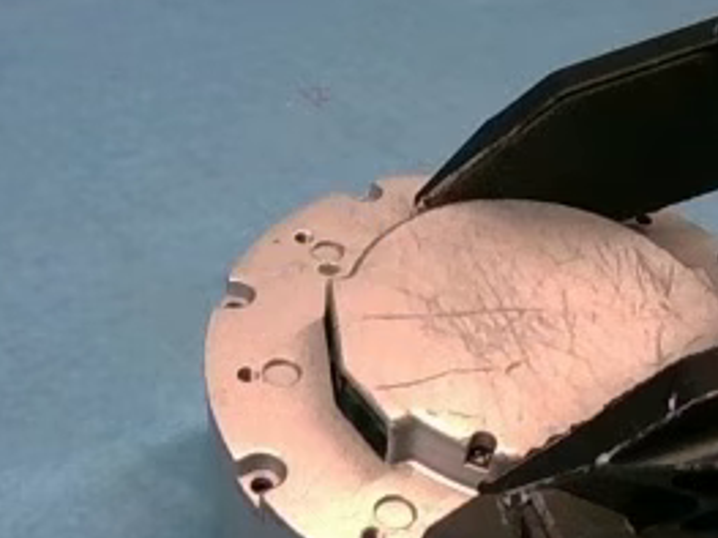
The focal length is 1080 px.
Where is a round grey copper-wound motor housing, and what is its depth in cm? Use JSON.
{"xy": [397, 350], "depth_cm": 14.2}
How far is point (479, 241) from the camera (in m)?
0.158
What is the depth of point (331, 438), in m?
0.139
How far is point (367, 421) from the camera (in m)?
0.138
